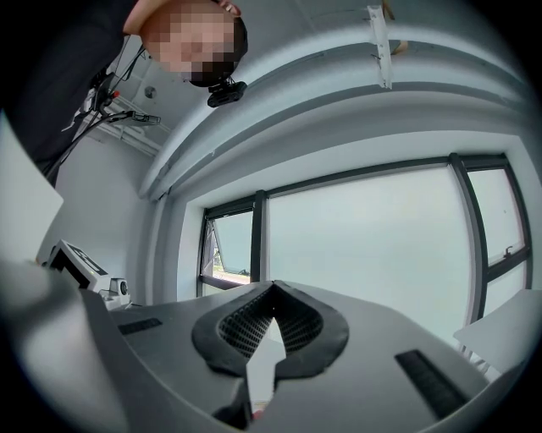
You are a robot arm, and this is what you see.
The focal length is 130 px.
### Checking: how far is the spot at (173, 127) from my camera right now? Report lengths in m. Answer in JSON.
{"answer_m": 1.689}

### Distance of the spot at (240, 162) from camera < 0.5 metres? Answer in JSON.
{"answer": false}

